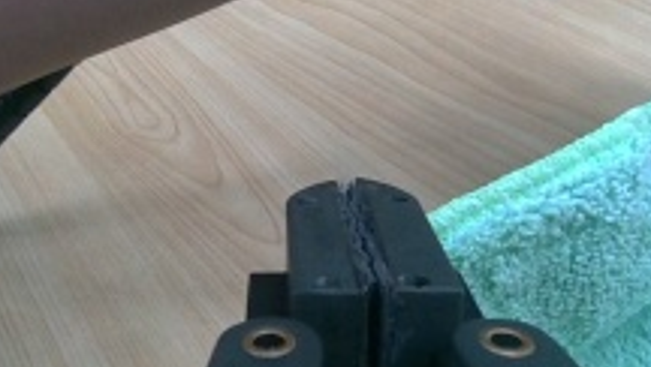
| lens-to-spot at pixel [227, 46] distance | 0.326 m |
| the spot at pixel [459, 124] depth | 0.264 m |
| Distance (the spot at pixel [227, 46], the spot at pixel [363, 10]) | 0.072 m |
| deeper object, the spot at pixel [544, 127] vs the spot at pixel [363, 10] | the spot at pixel [363, 10] |
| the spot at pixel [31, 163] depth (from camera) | 0.270 m |
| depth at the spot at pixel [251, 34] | 0.333 m |
